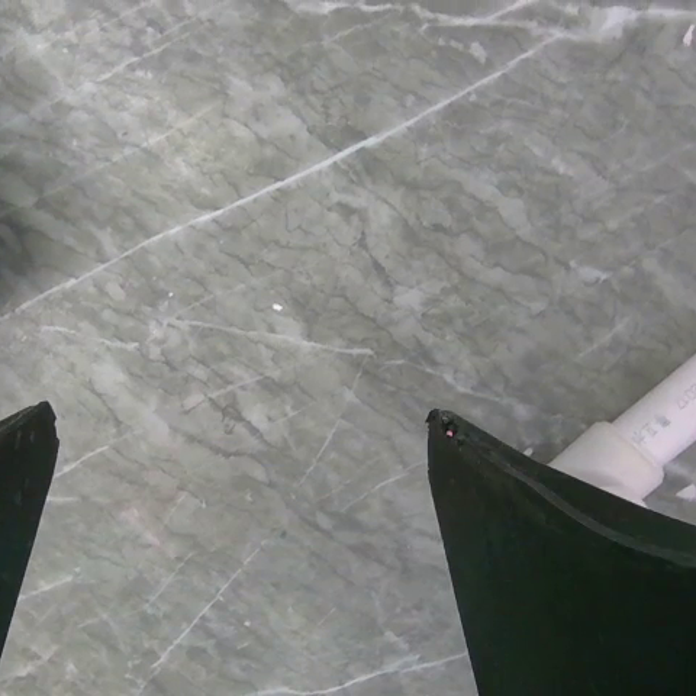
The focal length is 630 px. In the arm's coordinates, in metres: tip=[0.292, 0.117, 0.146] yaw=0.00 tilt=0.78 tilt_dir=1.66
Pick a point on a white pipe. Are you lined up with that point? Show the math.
White pipe: pixel (618, 456)
Spot straight below the gripper: (274, 357)
Error right in the picture ≈ 0.145 m
Error up in the picture ≈ -0.037 m
Picture right, in the arm's axes = (cos(yaw), sin(yaw)) = (cos(0.00), sin(0.00)) = (1.000, 0.000)
Picture up, in the arm's axes = (-sin(yaw), cos(yaw)) = (0.000, 1.000)
Move = error right × picture right + error up × picture up = 0.145 × (1.000, 0.000) + (-0.037) × (0.000, 1.000) = (0.145, -0.037) m
Target = tip + move = (0.292, 0.117) + (0.145, -0.037) = (0.437, 0.080) m
Length of the move = √(0.145² + (-0.037)²) = 0.150 m
Lined up (within 0.02 m)? 0.150 ≥ 0.02, so no
